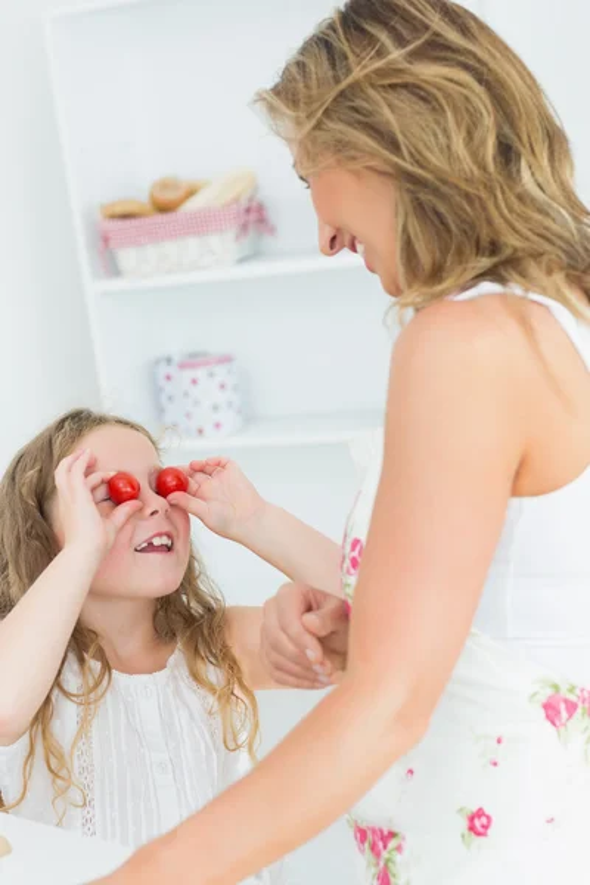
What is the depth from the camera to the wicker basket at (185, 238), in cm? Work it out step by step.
Edges: (105, 248), (273, 226)
True size across the line of sight ≈ 33.6 cm
Size in the image = √((273 - 105)² + (248 - 226)²) = 169 px
Focal length ≈ 1130 px
Depth = focal length · true size / size in the image = 1130 · 33.6 / 169 = 224.7 cm
